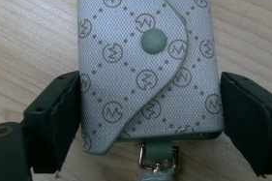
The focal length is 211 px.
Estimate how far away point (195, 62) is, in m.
0.09
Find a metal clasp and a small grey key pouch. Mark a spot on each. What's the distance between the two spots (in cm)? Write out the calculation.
Metal clasp: pixel (142, 156), depth ≈ 9.4 cm
Small grey key pouch: pixel (147, 52), depth ≈ 8.1 cm
Difference across the image ≈ 4.5 cm
Depth difference = 9.4 - 8.1 = 1.3 cm
Total distance = √(difference across the image² + depth difference²) = √(4.5² + 1.3²) = 4.7 cm
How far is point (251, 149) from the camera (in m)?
0.07
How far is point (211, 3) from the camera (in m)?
0.12
